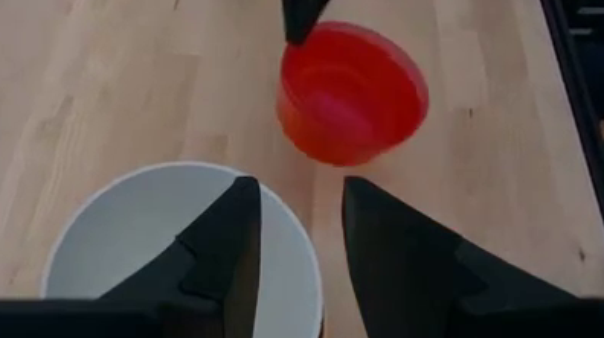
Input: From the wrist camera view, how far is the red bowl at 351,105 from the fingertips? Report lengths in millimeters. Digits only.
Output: 308
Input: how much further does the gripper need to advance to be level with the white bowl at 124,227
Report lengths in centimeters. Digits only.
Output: 17.0
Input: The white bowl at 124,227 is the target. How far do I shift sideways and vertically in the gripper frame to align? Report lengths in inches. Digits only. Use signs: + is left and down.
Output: (+3.8, +4.6)
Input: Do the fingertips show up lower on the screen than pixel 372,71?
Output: yes
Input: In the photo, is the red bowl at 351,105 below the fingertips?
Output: no
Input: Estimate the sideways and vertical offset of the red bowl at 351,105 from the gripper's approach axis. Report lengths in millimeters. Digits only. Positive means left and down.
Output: (-63, +76)
